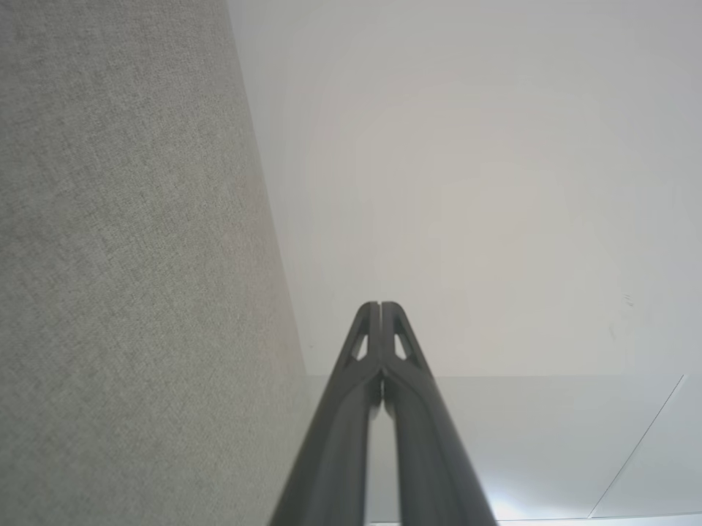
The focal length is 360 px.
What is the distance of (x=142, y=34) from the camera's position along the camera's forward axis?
0.623 feet

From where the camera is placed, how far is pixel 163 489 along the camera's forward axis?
21.3cm

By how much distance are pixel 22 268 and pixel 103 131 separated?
0.070 meters

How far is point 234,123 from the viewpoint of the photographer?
314 mm

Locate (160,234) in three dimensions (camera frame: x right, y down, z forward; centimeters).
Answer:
(-10.6, -1.7, 20.6)

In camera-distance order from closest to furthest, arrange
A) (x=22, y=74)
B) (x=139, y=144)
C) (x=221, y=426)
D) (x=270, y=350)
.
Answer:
(x=22, y=74)
(x=139, y=144)
(x=221, y=426)
(x=270, y=350)

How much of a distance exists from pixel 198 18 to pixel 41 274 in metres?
0.211

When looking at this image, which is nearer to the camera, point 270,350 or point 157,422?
point 157,422

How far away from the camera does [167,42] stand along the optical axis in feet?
0.699

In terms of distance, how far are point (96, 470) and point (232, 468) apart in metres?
0.147

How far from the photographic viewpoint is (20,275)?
0.134 meters

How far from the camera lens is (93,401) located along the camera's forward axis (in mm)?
167

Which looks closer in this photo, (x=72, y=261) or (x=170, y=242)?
(x=72, y=261)

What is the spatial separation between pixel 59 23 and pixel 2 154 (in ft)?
0.202

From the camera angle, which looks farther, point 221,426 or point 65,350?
point 221,426

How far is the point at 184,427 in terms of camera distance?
230 mm

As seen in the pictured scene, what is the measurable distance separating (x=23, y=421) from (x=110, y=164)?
0.111 metres

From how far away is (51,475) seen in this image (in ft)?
0.486

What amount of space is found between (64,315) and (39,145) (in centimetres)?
6.7

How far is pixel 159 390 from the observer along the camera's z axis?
20.6 cm

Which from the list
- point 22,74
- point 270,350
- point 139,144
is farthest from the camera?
point 270,350

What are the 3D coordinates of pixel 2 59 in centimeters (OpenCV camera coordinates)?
(-12.1, -7.0, 12.2)

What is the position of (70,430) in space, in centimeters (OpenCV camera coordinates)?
(-11.8, 7.1, 15.6)
